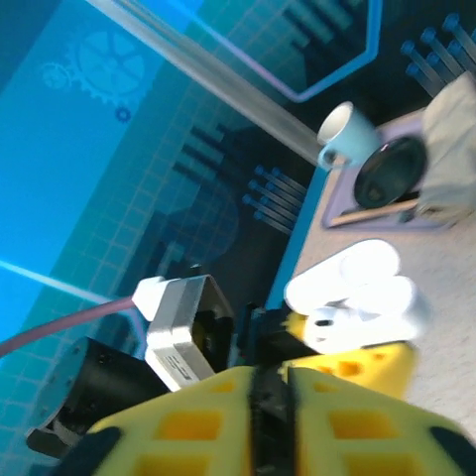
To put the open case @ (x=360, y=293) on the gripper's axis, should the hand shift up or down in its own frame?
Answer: down
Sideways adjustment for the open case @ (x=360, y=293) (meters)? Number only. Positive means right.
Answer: +0.04
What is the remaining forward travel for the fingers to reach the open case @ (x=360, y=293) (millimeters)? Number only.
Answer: 91
